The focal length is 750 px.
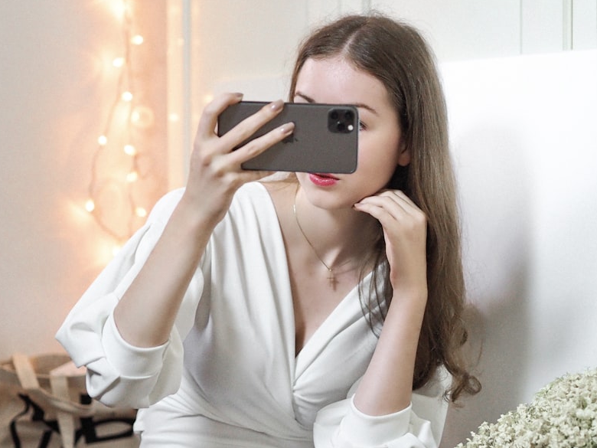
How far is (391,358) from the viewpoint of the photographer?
0.93m

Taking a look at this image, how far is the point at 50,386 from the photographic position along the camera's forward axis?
61.1 inches

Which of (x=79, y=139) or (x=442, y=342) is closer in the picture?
(x=442, y=342)

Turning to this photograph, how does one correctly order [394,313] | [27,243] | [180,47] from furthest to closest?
[180,47], [27,243], [394,313]

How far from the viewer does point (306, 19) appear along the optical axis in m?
1.94

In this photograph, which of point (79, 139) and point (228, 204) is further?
point (79, 139)

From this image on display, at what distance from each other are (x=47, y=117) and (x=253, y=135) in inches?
41.3

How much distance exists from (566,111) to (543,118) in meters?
0.03

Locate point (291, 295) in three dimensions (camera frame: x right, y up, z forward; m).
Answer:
(-0.01, -0.10, 1.03)

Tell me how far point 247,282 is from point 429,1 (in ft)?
3.45

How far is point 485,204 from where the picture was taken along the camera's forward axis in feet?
3.56

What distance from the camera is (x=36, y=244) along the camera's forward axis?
168 centimetres

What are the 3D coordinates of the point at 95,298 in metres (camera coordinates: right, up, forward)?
(-0.25, -0.09, 0.92)

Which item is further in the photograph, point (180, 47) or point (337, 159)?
point (180, 47)

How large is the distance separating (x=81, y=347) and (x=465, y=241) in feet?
1.82

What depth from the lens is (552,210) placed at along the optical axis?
1.02 meters

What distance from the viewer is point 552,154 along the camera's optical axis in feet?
3.35

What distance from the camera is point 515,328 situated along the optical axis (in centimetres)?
104

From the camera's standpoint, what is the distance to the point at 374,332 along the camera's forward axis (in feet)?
3.45

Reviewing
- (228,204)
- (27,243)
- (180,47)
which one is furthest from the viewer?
(180,47)

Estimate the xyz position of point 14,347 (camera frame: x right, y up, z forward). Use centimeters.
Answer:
(-61, -27, 164)

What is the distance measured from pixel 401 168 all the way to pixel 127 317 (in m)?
0.44

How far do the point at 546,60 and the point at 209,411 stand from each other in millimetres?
664
